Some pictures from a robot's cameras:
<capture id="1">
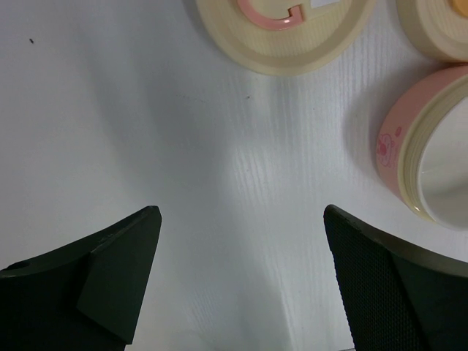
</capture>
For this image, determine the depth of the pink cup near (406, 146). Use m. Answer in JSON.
{"result_m": 0.190}
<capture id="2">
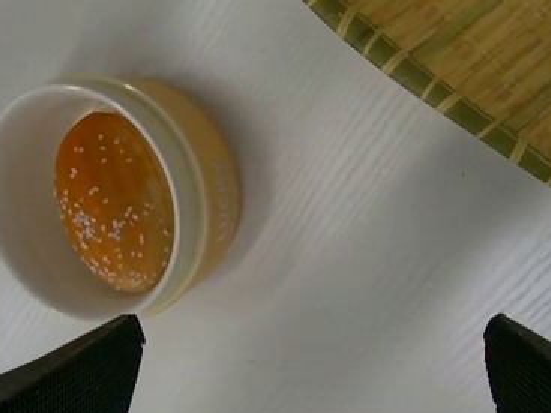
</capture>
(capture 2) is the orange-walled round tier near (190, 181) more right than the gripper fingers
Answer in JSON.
{"result": false}
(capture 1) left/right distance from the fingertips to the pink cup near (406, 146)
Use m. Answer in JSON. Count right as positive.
{"right_m": 0.112}
